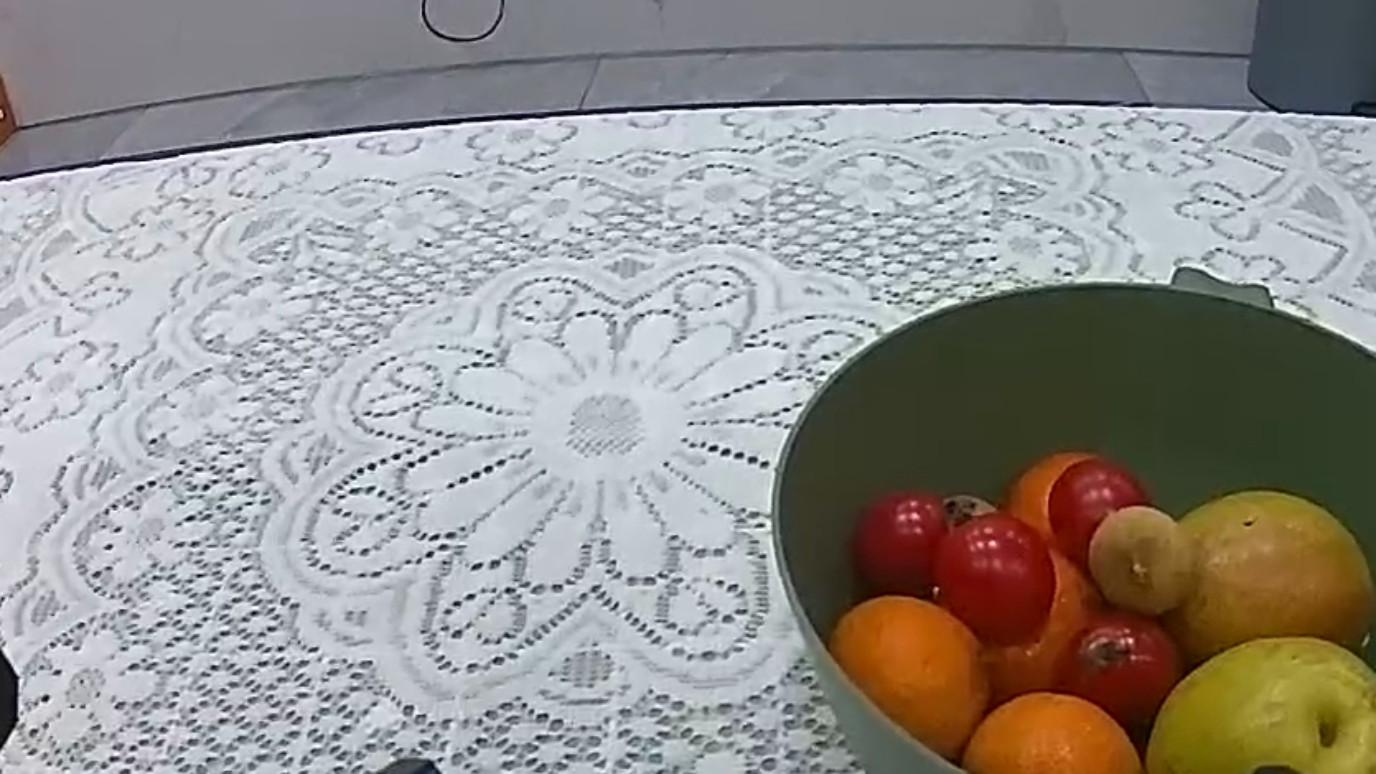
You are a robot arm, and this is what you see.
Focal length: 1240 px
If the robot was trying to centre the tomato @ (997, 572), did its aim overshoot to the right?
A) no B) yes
A
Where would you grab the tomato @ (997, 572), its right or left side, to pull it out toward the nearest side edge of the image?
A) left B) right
B
